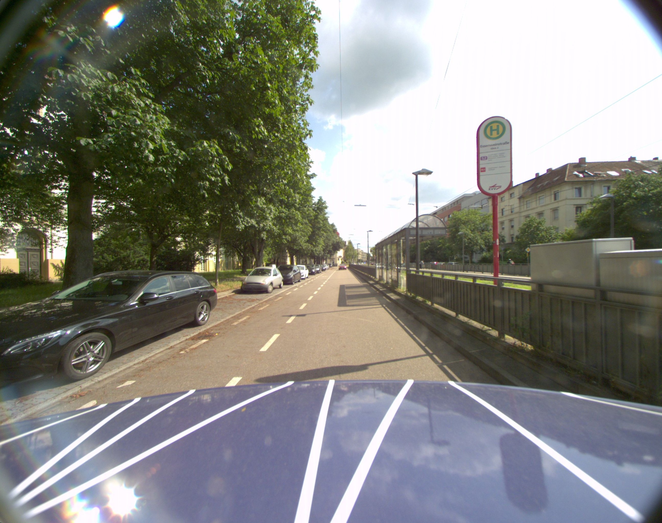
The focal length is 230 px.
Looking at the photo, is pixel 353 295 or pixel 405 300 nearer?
pixel 405 300

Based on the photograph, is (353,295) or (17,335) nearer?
(17,335)

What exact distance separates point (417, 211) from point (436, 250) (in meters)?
64.6

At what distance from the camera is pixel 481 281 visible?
17.2 meters

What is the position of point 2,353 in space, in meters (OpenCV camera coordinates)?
(-3.91, 1.06, 2.76)

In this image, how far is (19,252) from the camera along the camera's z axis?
16845mm

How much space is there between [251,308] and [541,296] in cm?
876

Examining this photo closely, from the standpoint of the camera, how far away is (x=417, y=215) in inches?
322

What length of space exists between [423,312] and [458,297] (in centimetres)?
187

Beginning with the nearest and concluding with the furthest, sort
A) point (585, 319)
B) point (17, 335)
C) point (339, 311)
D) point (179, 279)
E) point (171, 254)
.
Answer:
point (585, 319)
point (17, 335)
point (179, 279)
point (339, 311)
point (171, 254)

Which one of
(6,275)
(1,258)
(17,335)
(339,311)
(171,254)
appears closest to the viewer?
(17,335)

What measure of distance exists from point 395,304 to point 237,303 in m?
6.68

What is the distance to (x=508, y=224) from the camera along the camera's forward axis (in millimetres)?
54794

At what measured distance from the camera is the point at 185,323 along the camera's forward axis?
5.87 metres

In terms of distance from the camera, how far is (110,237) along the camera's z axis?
46.4 ft

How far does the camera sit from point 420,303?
7.38m

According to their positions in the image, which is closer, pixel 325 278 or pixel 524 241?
pixel 325 278

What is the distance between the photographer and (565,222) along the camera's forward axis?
41184mm

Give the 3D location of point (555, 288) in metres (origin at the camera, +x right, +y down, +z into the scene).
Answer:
(2.63, 0.29, 2.74)

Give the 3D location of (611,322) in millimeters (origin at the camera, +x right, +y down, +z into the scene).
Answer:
(2578, 536, 2150)

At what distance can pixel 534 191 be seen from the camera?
155 feet

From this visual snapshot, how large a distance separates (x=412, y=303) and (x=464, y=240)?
135 ft

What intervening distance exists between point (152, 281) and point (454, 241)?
53539 millimetres
